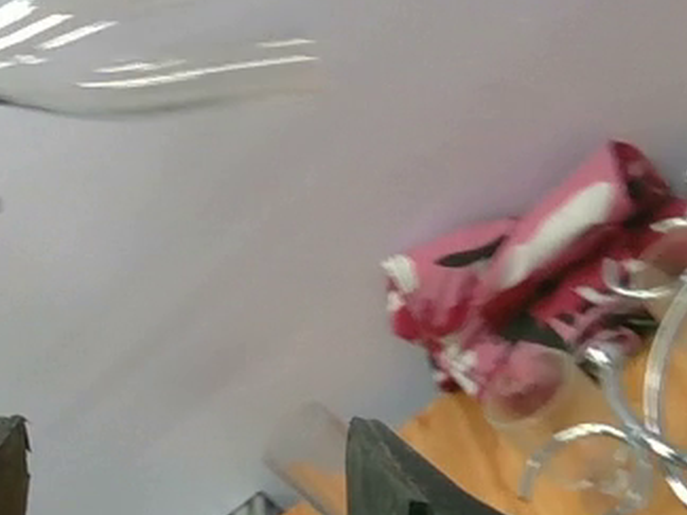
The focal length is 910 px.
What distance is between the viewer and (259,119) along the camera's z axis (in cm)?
84.1

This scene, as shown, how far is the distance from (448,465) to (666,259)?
0.816 feet

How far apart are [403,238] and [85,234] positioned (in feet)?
1.008

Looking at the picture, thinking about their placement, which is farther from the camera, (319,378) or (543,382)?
(319,378)

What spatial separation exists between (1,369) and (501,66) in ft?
1.867

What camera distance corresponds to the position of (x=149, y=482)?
970 millimetres

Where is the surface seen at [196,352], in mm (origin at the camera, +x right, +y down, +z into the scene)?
(-152, 98, 920)

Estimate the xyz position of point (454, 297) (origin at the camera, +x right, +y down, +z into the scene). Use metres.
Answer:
(0.097, 0.038, 0.847)

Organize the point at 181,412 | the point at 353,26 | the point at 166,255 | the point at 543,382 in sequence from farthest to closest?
1. the point at 181,412
2. the point at 166,255
3. the point at 353,26
4. the point at 543,382

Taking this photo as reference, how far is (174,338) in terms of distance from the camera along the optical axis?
910mm

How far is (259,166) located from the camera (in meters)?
0.858

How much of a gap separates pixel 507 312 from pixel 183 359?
324 mm

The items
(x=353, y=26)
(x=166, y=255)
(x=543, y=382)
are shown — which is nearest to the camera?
(x=543, y=382)

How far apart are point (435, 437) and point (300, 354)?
166 mm

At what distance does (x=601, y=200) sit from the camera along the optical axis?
80.3 centimetres

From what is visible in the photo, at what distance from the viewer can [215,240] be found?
0.878m

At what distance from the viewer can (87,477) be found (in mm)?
960

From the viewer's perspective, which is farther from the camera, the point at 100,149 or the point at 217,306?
the point at 217,306

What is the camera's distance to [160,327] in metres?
0.905

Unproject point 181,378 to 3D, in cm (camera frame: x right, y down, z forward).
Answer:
(-16.9, 12.5, 92.8)

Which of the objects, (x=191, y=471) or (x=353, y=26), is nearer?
(x=353, y=26)

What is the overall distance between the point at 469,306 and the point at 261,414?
0.849 feet

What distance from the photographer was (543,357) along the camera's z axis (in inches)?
29.22
